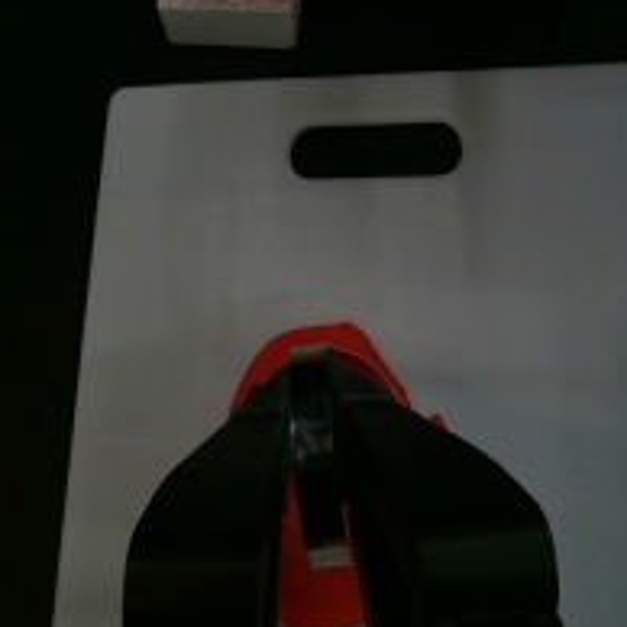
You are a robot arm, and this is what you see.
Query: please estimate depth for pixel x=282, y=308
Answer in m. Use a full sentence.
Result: Seen from the camera, pixel x=282, y=308 lies at a depth of 0.247 meters.
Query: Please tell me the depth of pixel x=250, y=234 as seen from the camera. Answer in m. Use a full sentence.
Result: Pixel x=250, y=234 lies at roughly 0.258 meters from the camera.
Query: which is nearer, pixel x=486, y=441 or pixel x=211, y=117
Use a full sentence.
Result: Measured from the camera, the closer of pixel x=486, y=441 and pixel x=211, y=117 is pixel x=486, y=441.
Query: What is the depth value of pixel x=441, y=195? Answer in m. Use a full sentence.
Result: From the viewpoint of this photo, pixel x=441, y=195 is 0.255 meters away.
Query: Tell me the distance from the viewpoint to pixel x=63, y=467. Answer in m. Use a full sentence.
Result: Looking through the camera, pixel x=63, y=467 is about 0.237 meters away.
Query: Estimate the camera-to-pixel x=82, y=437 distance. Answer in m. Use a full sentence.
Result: Pixel x=82, y=437 lies at roughly 0.239 meters from the camera.
